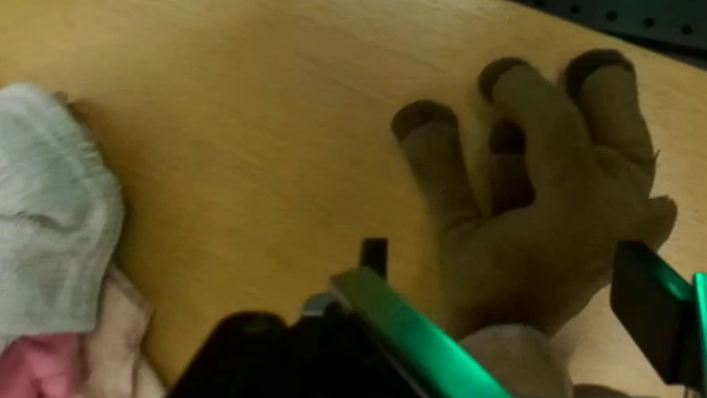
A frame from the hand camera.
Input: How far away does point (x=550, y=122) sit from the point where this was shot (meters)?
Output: ~0.249 m
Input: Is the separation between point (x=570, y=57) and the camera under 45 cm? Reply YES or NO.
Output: YES
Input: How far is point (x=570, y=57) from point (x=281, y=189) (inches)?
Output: ~6.8 in
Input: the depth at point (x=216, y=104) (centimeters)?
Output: ~33.3 cm
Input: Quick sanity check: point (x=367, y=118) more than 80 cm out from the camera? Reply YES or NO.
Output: NO
